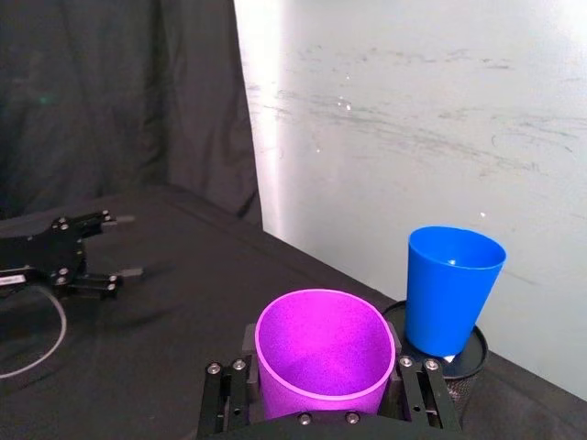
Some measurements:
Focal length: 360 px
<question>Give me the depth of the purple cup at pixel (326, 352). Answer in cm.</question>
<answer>17.0 centimetres.</answer>
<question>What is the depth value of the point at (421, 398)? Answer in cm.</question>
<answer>12.8 centimetres.</answer>
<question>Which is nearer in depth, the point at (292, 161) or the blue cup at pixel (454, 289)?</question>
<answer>The blue cup at pixel (454, 289).</answer>
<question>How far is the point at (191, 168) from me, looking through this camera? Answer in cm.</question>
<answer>89.7 centimetres.</answer>
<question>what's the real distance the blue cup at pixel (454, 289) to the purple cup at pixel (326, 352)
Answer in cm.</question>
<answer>10.7 centimetres.</answer>
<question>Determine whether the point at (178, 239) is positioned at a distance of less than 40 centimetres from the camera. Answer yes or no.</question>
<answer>No.</answer>
